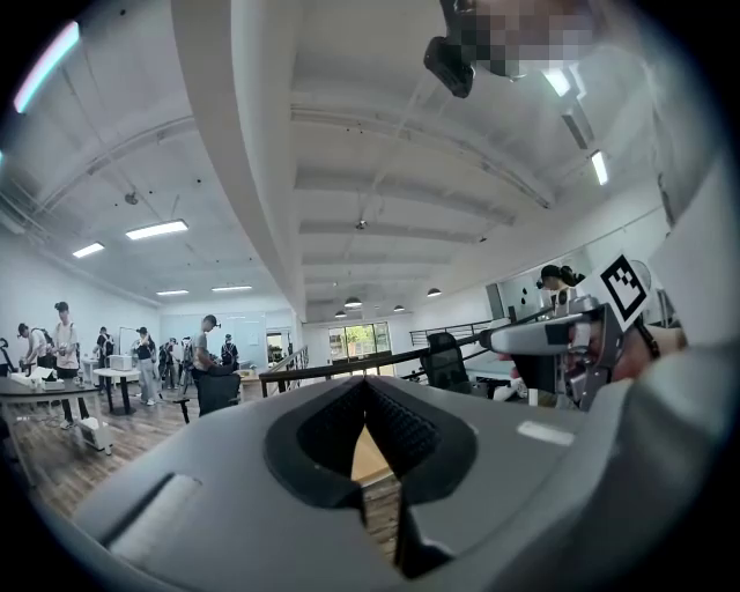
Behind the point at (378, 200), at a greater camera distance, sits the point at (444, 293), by 12.3 ft.
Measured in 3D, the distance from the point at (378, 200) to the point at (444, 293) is 17.2 ft.
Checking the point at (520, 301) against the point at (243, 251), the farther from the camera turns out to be the point at (520, 301).
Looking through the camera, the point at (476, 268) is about 20.0 ft away.
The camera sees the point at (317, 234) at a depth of 13.3 ft.
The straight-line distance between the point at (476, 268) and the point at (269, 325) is 26.7 ft.
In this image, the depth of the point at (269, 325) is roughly 19.3 ft.
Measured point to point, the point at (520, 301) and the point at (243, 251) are 33.0 ft apart.
